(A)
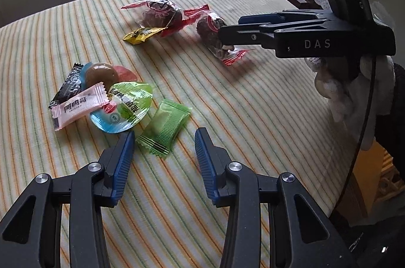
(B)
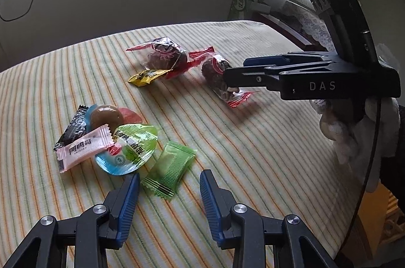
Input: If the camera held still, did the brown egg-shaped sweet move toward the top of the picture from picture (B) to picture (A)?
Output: yes
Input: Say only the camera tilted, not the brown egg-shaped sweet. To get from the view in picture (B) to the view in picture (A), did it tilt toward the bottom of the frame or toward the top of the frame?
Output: toward the bottom of the frame
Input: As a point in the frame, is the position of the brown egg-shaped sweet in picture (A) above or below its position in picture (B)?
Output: above
